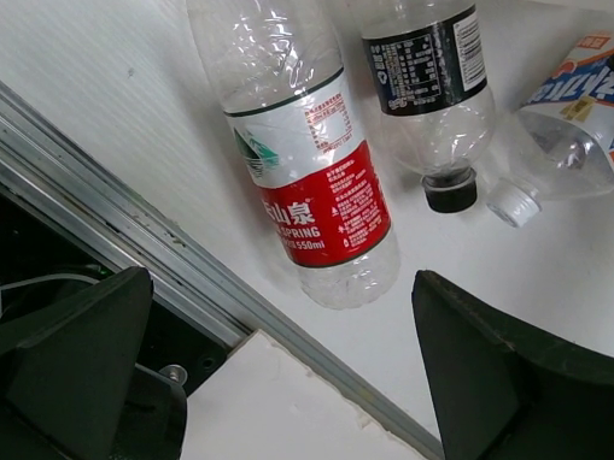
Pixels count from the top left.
In this image, which is closer: the spot at pixel [36, 328] or the spot at pixel [235, 31]? Answer: The spot at pixel [36, 328].
In this image, which is closer: the spot at pixel [472, 343] or the spot at pixel [604, 364]? Answer: The spot at pixel [604, 364].
In this image, which is closer: the spot at pixel [279, 54] or the spot at pixel [134, 178]? Answer: The spot at pixel [279, 54].
